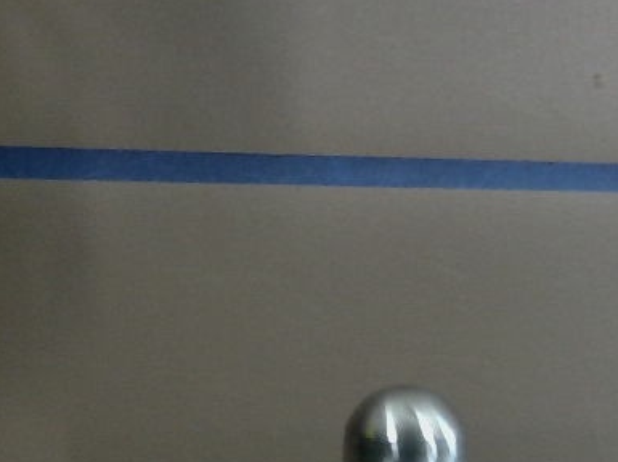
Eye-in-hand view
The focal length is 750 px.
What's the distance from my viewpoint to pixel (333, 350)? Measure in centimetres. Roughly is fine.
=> Somewhere near 23 centimetres.
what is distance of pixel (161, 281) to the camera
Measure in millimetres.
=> The depth is 230 millimetres.
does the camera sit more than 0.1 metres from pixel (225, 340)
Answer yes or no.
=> yes
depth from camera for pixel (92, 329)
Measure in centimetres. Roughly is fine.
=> 23 centimetres.
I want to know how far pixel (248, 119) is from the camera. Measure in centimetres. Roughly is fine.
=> Pixel (248, 119) sits about 24 centimetres away.
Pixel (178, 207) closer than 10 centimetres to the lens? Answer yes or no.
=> no
